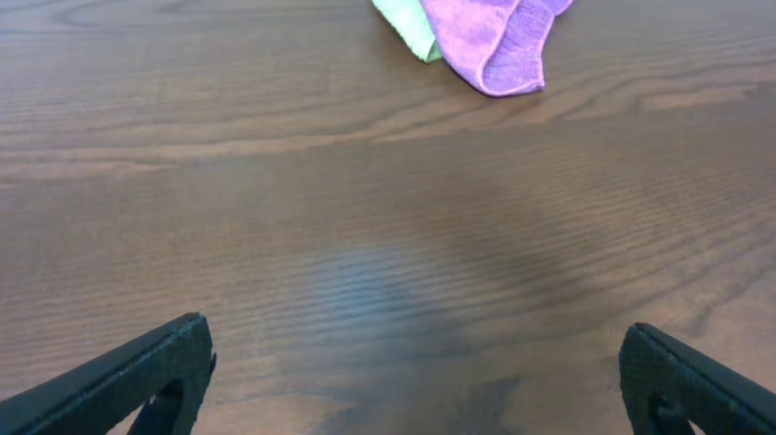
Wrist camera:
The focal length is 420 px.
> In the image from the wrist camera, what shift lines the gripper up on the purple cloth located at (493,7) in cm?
right by 6.9 cm / up by 7.1 cm
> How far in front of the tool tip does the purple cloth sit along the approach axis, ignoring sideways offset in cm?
34.2 cm
